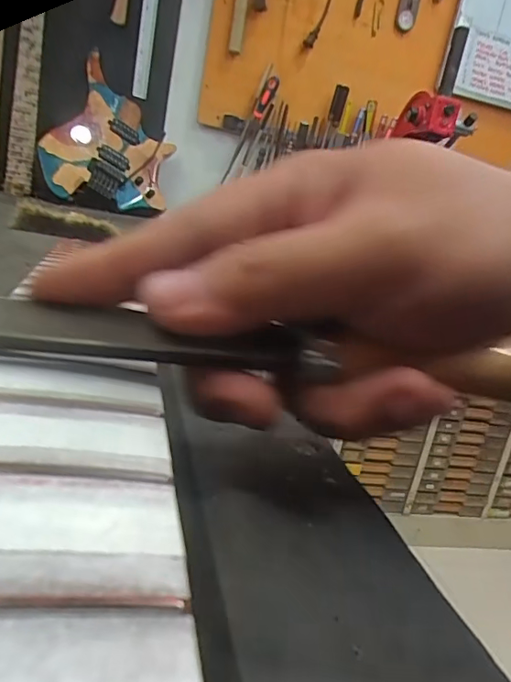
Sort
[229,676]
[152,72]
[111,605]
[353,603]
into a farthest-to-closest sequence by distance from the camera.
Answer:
[152,72]
[353,603]
[229,676]
[111,605]

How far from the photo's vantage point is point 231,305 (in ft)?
0.405

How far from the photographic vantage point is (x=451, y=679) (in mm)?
95

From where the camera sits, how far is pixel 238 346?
128mm

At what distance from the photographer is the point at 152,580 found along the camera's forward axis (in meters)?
0.066

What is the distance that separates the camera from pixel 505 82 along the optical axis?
142.5cm

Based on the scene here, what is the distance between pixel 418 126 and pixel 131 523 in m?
1.251

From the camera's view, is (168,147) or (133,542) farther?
(168,147)

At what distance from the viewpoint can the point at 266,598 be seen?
4.15 inches

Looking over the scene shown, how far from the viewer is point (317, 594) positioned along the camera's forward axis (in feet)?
0.362

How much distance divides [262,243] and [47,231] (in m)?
0.517

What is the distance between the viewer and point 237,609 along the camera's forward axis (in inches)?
3.94

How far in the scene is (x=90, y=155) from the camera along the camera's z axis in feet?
3.714

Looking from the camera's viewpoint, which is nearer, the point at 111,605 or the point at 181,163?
the point at 111,605

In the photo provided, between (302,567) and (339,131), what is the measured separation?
1.403m

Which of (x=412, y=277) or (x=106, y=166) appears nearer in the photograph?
(x=412, y=277)

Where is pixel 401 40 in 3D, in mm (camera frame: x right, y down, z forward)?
(394, -809, 1372)

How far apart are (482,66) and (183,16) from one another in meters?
0.825

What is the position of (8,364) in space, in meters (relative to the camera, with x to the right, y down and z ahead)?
(-0.060, 0.006, 0.123)

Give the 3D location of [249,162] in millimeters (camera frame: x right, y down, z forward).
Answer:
(-16, -491, 1401)

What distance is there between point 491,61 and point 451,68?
1.367 feet

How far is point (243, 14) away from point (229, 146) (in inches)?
11.98

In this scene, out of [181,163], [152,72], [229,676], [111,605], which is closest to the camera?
[111,605]
